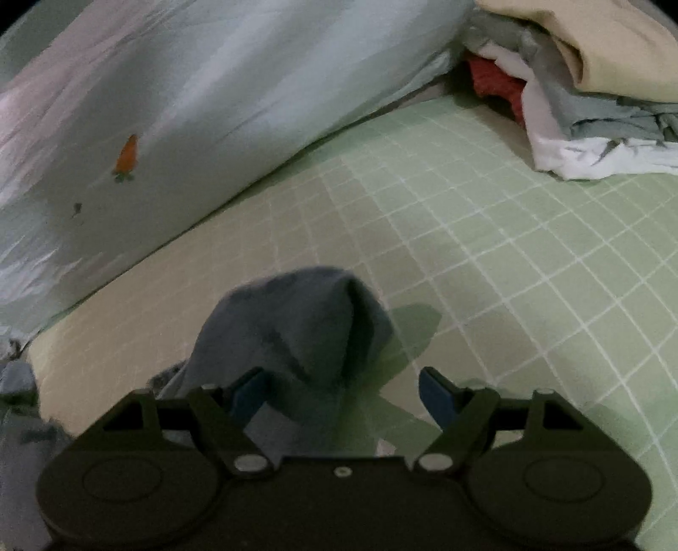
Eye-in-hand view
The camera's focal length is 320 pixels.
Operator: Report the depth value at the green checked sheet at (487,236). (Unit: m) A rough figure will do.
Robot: 0.23
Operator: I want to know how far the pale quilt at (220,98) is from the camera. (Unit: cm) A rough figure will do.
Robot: 30
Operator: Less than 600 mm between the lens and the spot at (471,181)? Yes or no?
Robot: Yes.
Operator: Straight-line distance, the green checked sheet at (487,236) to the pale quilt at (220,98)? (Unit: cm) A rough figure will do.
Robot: 33
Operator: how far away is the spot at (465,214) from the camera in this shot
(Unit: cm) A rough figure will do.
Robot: 25
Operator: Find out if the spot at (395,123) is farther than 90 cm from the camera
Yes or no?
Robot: No.
